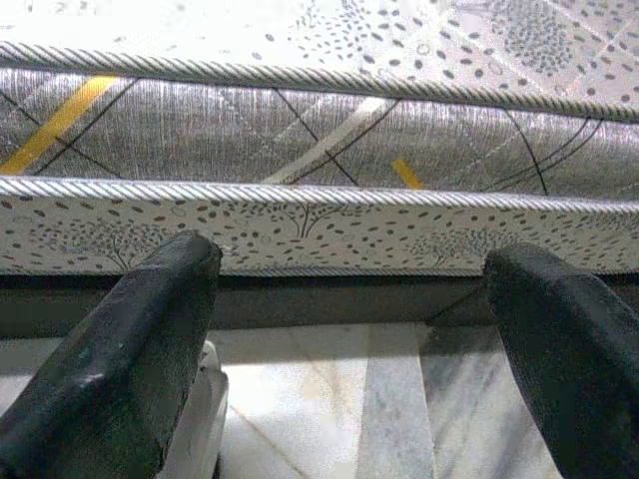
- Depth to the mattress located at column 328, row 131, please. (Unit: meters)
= 0.24
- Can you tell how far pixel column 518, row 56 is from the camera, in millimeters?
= 288
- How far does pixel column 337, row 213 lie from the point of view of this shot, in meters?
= 0.30
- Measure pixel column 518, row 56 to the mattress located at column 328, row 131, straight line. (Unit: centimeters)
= 16
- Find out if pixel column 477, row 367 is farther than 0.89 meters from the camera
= No.
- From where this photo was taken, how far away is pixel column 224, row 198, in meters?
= 0.26
